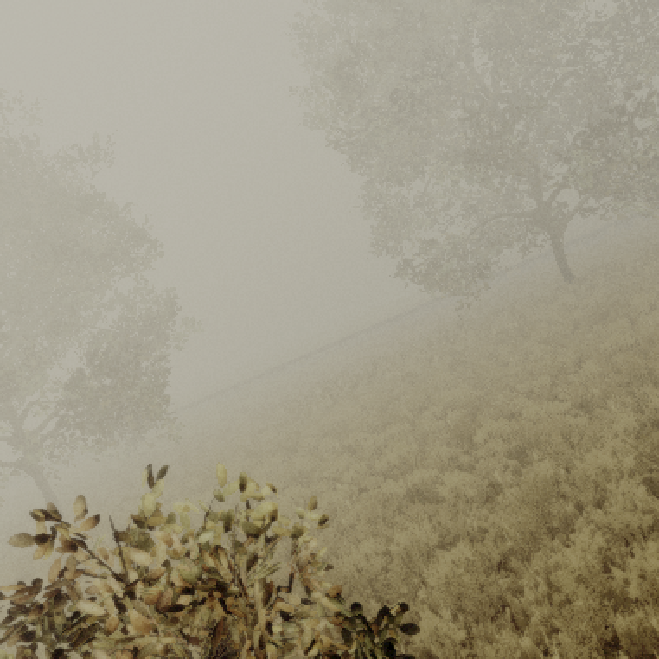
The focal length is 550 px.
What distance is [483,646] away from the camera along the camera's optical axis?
5.49 m

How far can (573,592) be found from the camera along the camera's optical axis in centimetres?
546

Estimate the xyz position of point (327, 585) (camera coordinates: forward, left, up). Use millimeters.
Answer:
(4314, 29, -1930)

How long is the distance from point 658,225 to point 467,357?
18.8 m

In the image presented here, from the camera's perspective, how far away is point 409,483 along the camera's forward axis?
384 inches

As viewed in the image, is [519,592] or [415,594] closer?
[519,592]

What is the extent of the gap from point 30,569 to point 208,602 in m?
14.8

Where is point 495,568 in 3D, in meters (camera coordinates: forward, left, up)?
(6.44, -1.81, -2.63)

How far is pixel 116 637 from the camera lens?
326 cm

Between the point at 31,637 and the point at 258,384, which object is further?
the point at 258,384

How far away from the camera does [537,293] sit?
25.0 metres

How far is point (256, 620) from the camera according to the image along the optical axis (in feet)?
8.00

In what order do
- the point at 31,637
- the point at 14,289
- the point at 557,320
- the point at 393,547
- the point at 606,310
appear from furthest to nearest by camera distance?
the point at 14,289
the point at 557,320
the point at 606,310
the point at 393,547
the point at 31,637

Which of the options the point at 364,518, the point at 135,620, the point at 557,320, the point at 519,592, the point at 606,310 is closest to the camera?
the point at 135,620

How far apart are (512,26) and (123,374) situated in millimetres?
18258

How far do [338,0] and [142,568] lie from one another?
2178cm

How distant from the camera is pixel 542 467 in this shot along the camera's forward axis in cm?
787

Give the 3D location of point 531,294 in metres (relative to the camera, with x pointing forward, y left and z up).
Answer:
(24.70, -8.71, 1.55)

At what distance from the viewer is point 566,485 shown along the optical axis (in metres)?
7.61

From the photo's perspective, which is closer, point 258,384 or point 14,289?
point 14,289

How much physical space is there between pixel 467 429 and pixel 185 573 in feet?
28.1

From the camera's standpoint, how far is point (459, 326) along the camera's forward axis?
76.5ft

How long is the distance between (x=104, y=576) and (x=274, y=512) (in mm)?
1076
